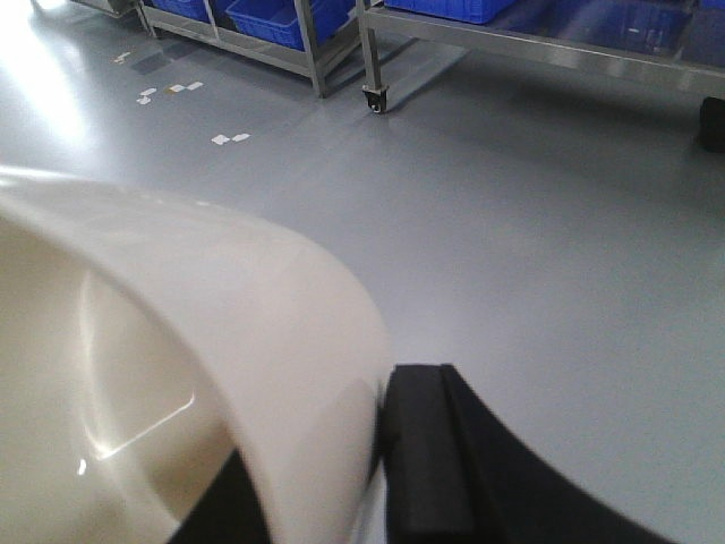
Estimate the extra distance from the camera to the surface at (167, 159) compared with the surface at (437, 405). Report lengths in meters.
1.97 m
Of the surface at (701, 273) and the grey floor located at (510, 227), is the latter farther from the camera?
yes
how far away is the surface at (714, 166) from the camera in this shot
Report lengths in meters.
1.55 m
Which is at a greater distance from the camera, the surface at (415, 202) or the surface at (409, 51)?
the surface at (409, 51)
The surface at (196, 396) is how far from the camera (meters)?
0.19 m
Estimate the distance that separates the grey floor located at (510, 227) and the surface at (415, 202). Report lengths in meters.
0.29 m
